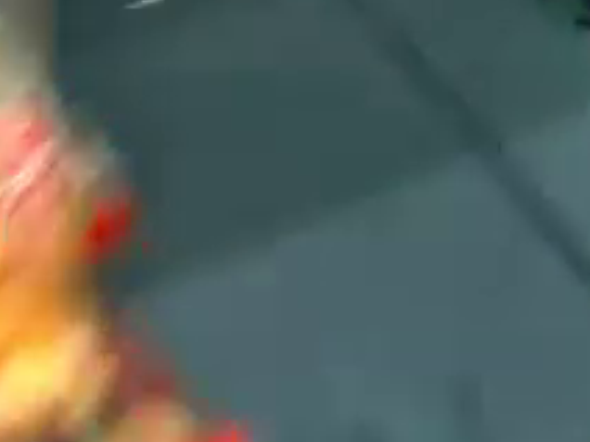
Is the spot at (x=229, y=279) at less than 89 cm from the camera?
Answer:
yep
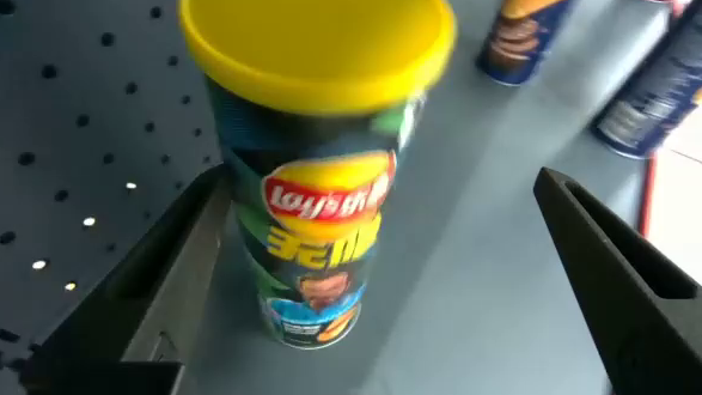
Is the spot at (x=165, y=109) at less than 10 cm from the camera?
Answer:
nope
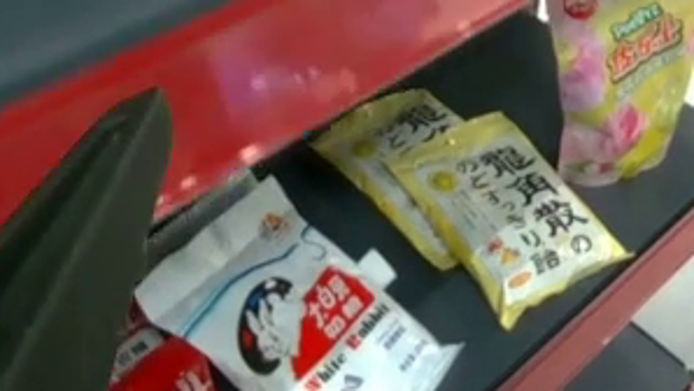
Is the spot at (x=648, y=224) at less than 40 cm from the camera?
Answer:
nope
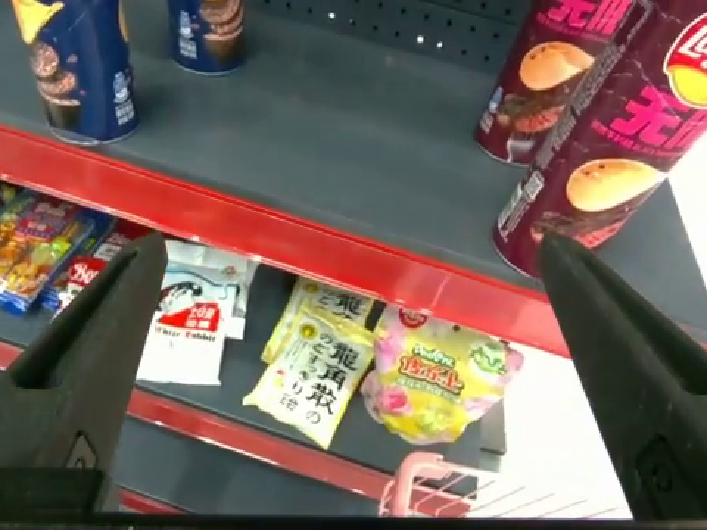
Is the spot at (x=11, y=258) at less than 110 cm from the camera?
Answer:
yep
